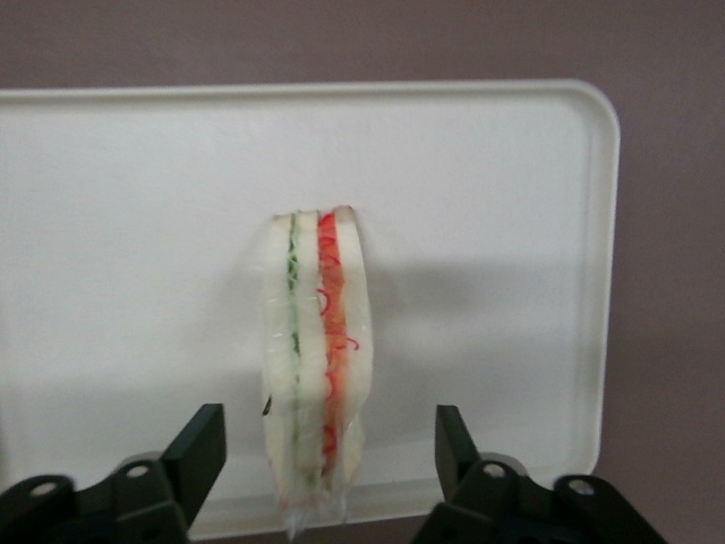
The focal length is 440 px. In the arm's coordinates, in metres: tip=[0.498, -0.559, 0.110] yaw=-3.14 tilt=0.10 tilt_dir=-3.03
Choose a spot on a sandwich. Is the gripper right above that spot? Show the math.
Sandwich: at (315, 351)
Going straight down, the gripper lands at: (330, 382)
Gap right in the picture ≈ -0.006 m
Gap up in the picture ≈ 0.013 m
Picture right, in the arm's axes = (cos(yaw), sin(yaw)) = (cos(-3.14), sin(-3.14)) = (-1.000, -0.002)
Picture up, in the arm's axes = (-sin(yaw), cos(yaw)) = (0.002, -1.000)
Move = gap right × picture right + gap up × picture up = -0.006 × (-1.000, -0.002) + 0.013 × (0.002, -1.000) = (0.006, -0.013) m
Target = tip + move = (0.498, -0.559) + (0.006, -0.013) = (0.504, -0.572) m
Length of the move = √(0.006² + (-0.013)²) = 0.014 m
Lined up (within 0.02 m)? 0.014 < 0.02, so yes
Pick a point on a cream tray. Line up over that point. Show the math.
Cream tray: at (136, 227)
Going straight down, the gripper lands at: (330, 382)
Gap right in the picture ≈ -0.104 m
Gap up in the picture ≈ 0.068 m
Picture right, in the arm's axes = (cos(yaw), sin(yaw)) = (cos(-3.14), sin(-3.14)) = (-1.000, -0.002)
Picture up, in the arm's axes = (-sin(yaw), cos(yaw)) = (0.002, -1.000)
Move = gap right × picture right + gap up × picture up = -0.104 × (-1.000, -0.002) + 0.068 × (0.002, -1.000) = (0.104, -0.068) m
Target = tip + move = (0.498, -0.559) + (0.104, -0.068) = (0.602, -0.627) m
Length of the move = √(0.104² + (-0.068)²) = 0.124 m
Lined up to begin with (within 0.02 m)? 0.124 ≥ 0.02, so no
